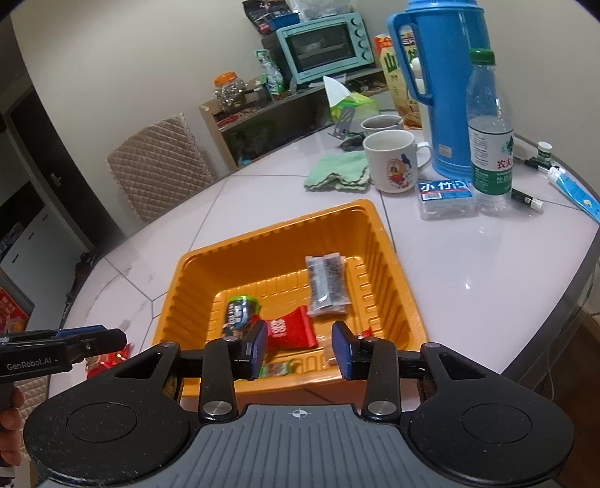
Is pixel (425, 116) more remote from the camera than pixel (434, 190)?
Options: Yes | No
Yes
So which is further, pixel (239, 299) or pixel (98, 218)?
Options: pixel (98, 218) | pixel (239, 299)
pixel (98, 218)
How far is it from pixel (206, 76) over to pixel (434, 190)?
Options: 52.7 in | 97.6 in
52.7 in
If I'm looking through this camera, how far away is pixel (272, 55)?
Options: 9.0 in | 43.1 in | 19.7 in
43.1 in
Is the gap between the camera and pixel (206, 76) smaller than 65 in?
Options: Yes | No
Yes
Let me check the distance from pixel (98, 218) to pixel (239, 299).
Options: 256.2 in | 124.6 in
124.6 in
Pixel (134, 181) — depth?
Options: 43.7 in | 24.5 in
43.7 in
